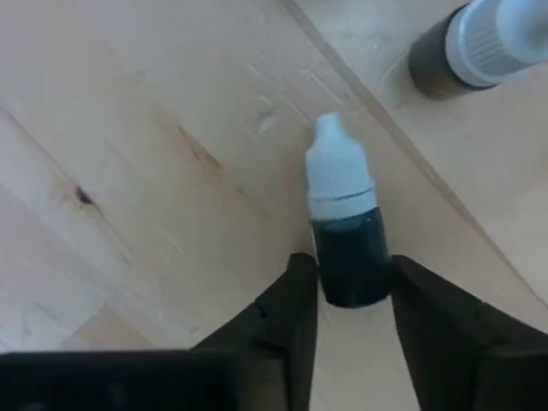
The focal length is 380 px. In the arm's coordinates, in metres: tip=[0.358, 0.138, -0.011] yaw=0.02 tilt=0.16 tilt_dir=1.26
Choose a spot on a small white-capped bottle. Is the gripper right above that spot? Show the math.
Small white-capped bottle: pixel (506, 33)
Where the gripper would land: (354, 268)
Error right in the picture ≈ 0.019 m
Error up in the picture ≈ 0.057 m
Picture right, in the arm's axes = (cos(yaw), sin(yaw)) = (cos(0.02), sin(0.02)) = (1.000, 0.020)
Picture up, in the arm's axes = (-sin(yaw), cos(yaw)) = (-0.020, 1.000)
Move = error right · picture right + error up · picture up = 0.019 · (1.000, 0.020) + 0.057 · (-0.020, 1.000) = (0.018, 0.057) m
Goal = tip + move = (0.358, 0.138) + (0.018, 0.057) = (0.376, 0.195) m
Length of the move = √(0.018² + 0.057²) = 0.060 m
Lined up (within 0.02 m)? 0.060 ≥ 0.02, so no
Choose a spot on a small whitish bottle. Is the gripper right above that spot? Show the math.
Small whitish bottle: pixel (341, 196)
Where the gripper would land: (354, 268)
Error right in the picture ≈ -0.006 m
Error up in the picture ≈ 0.023 m
Picture right, in the arm's axes = (cos(yaw), sin(yaw)) = (cos(0.02), sin(0.02)) = (1.000, 0.020)
Picture up, in the arm's axes = (-sin(yaw), cos(yaw)) = (-0.020, 1.000)
Move = error right · picture right + error up · picture up = -0.006 · (1.000, 0.020) + 0.023 · (-0.020, 1.000) = (-0.006, 0.023) m
Goal = tip + move = (0.358, 0.138) + (-0.006, 0.023) = (0.352, 0.161) m
Length of the move = √((-0.006)² + 0.023²) = 0.024 m
Lined up (within 0.02 m)? 0.024 ≥ 0.02, so no
